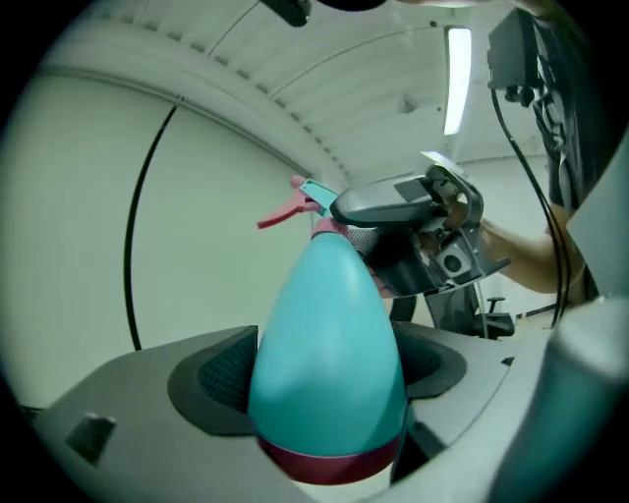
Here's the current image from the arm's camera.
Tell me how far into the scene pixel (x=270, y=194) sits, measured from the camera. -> ~1415 mm
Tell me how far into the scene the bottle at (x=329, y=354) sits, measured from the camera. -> ~62 mm
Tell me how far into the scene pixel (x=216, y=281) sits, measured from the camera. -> ~882 mm
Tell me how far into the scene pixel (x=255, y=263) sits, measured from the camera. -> ~1176 mm
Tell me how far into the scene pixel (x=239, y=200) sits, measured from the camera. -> ~1103 mm
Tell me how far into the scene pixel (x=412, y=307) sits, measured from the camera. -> ~1015 mm
